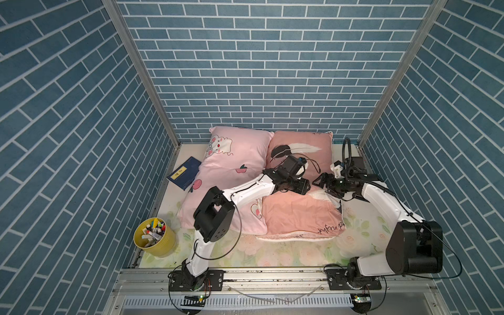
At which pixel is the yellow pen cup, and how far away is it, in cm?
(153, 235), 73.2 cm
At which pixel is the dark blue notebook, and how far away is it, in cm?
(184, 176), 106.1 cm
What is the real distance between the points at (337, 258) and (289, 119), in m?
0.748
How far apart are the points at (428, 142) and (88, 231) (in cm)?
127.1
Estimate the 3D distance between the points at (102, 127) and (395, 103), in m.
1.272
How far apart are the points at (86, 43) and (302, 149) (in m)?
0.974
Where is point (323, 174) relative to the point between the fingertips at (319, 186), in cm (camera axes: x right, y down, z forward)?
-0.3, -6.3, -7.7
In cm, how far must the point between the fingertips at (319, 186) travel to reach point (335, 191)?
10.4
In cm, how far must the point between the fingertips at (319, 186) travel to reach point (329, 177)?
11.1
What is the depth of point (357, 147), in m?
1.245
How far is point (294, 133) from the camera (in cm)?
118.2
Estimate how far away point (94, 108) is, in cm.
64.7
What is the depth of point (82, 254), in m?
0.604
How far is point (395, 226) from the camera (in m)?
0.453
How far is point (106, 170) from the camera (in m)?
0.699
